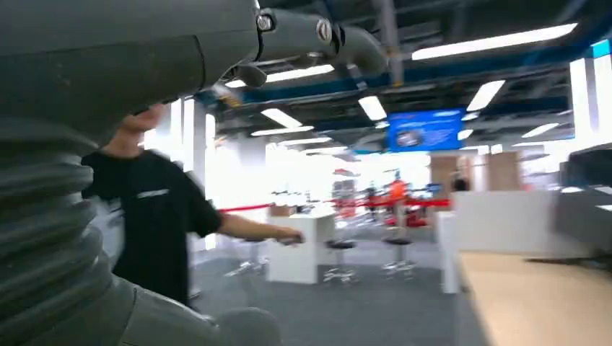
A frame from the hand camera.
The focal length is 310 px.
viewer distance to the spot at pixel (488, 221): 113.4 centimetres
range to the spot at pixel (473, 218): 115.6 centimetres
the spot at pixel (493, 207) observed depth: 113.7 centimetres
